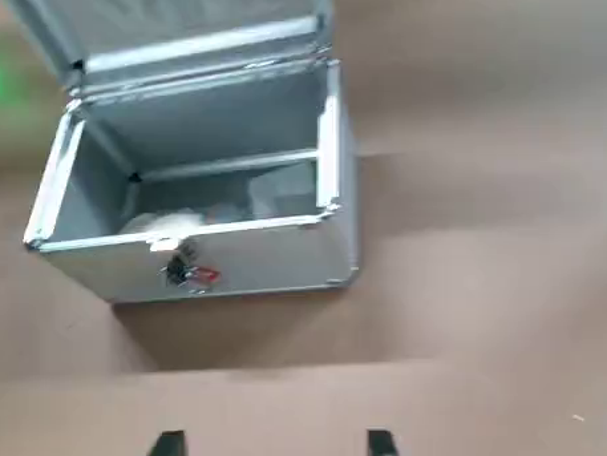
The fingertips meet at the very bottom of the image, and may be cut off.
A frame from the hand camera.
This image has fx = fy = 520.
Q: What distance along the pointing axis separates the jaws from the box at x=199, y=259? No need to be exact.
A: 25cm.
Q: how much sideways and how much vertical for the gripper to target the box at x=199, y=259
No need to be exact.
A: Left 8cm, up 3cm.
